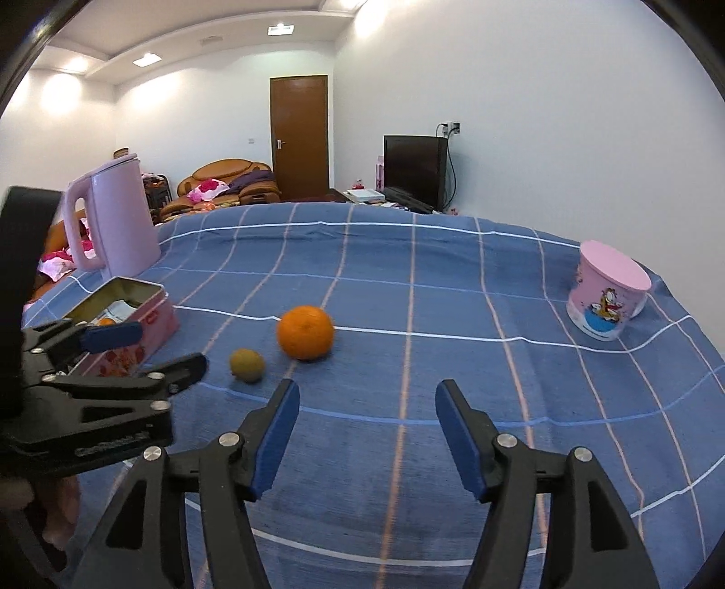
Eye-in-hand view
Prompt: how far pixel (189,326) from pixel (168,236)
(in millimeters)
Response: 323 millimeters.

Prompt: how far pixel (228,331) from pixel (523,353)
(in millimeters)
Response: 275 millimeters.

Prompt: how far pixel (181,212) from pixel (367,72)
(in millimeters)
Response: 2584 millimeters.

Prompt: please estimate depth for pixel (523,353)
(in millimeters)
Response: 218 millimeters.

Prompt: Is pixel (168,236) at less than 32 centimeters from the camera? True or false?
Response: False.

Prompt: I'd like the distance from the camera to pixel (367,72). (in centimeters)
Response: 210.7 centimeters.

